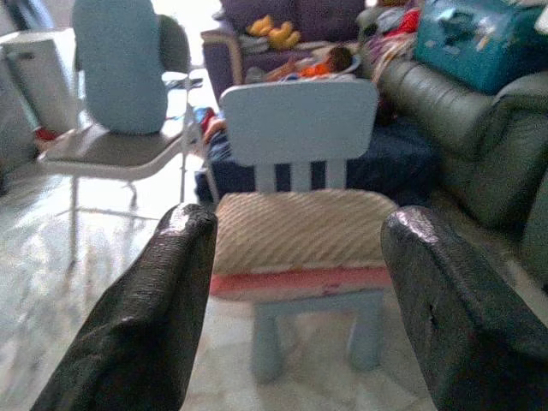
am i right that pixel (449, 240) is further from camera than the pillow at (300, 232) no
Under 0.2 meters from the camera, pixel (435, 294)? yes
What's the depth to pixel (472, 316)? Use a full sentence. Pixel (472, 316) is at a depth of 0.060 meters.
What's the length of the vector from pixel (449, 240) to pixel (223, 286)? Use a full sentence. The distance separating pixel (449, 240) and pixel (223, 286) is roughly 0.611 meters.
